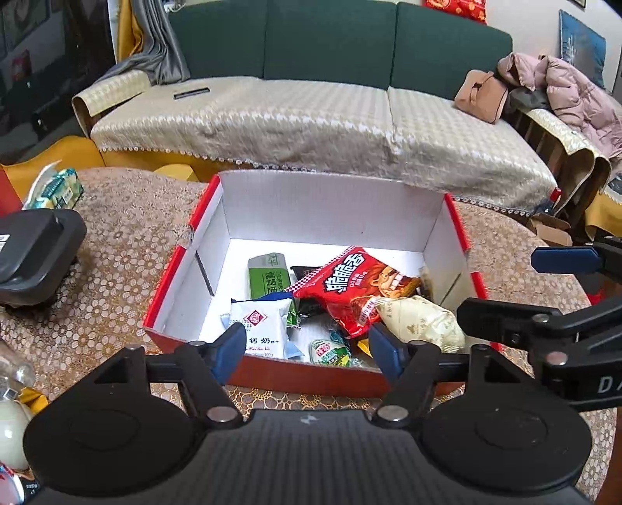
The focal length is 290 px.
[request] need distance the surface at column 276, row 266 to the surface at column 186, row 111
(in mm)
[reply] 905 mm
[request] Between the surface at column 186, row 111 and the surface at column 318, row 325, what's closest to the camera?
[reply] the surface at column 318, row 325
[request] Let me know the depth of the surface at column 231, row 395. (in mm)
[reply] 258 mm
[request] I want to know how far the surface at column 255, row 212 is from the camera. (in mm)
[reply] 359 mm
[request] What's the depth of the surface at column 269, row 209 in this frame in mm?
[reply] 355 mm
